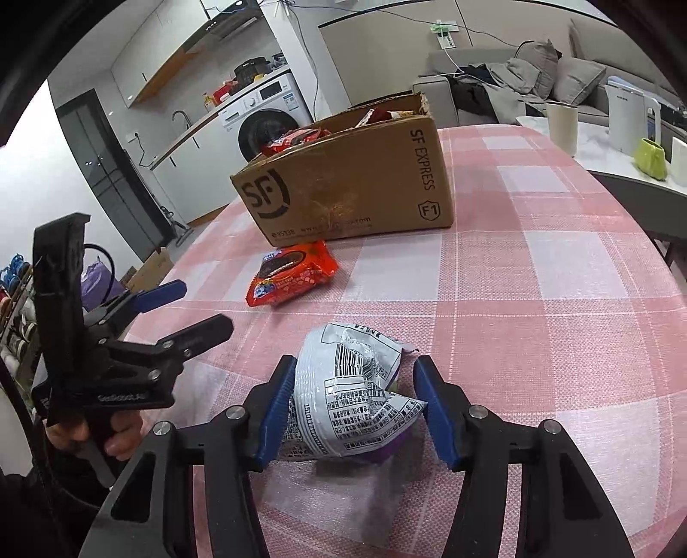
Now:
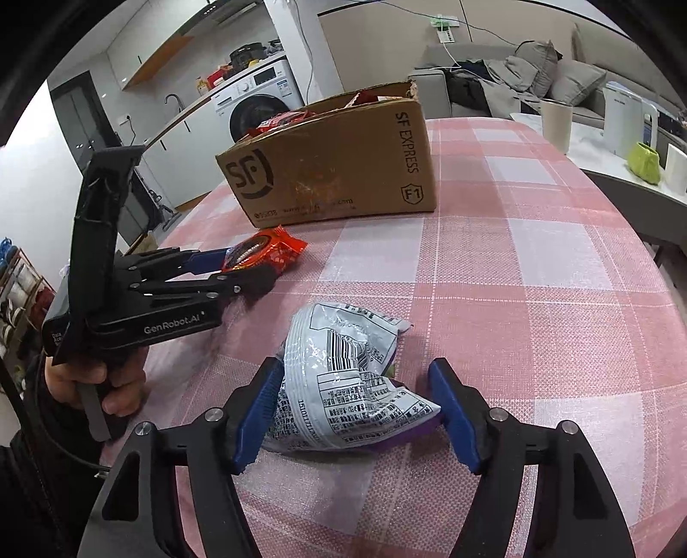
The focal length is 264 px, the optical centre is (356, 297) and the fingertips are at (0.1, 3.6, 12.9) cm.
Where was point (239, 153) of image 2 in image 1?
[254, 173]
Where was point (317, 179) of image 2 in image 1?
[334, 198]
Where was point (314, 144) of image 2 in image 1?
[330, 163]
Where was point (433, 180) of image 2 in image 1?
[449, 196]
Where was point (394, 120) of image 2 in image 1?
[409, 138]
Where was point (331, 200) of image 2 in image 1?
[349, 219]
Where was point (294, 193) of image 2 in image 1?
[311, 213]
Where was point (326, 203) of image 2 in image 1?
[344, 221]
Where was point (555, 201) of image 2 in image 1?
[569, 209]
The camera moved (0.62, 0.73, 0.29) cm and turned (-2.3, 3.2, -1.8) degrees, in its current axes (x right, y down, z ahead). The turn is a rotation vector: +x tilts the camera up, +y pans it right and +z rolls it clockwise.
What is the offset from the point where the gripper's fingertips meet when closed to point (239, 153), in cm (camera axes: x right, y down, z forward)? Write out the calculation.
Match in image 1: (254, 173)
Lens distortion: too large to triangulate
Estimated depth ≈ 22.5 cm
Right of the camera ≈ -12.1 cm
Down from the camera ≈ -14.9 cm
Offset = (right, down, depth) - fingertips = (-12.1, -14.9, 22.5) - (0.1, 3.6, 12.9) = (-12.2, -18.5, 9.6) cm
Is that point where the fingertips would close? no
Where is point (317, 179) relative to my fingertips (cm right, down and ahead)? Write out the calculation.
Match in image 1: (334, 198)
Lens distortion: small
Corrected for the turn = (334, 198) rotated by (2.3, -3.2, 1.8) degrees = (322, 184)
Shift in x = 322 - 317 = 5 px, too small to triangulate
Estimated depth ≈ 23.9 cm
Right of the camera ≈ -3.8 cm
Down from the camera ≈ -11.6 cm
Offset = (right, down, depth) - fingertips = (-3.8, -11.6, 23.9) - (0.1, 3.6, 12.9) = (-3.9, -15.2, 11.0) cm
Is that point where the fingertips would close? no
